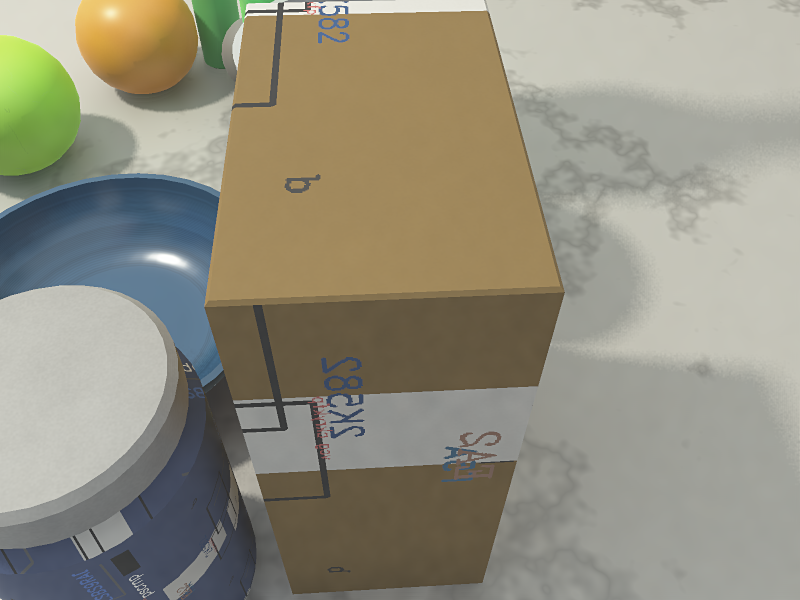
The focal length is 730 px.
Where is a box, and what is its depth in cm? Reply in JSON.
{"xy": [380, 286], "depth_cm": 13.0}
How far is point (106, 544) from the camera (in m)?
0.158
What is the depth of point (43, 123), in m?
0.345
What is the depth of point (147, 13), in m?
0.380
